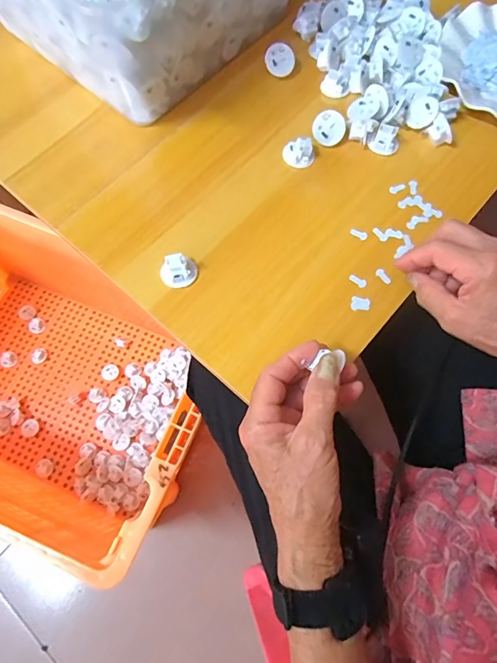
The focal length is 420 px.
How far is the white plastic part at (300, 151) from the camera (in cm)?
43.7
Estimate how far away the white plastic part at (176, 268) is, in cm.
38.7
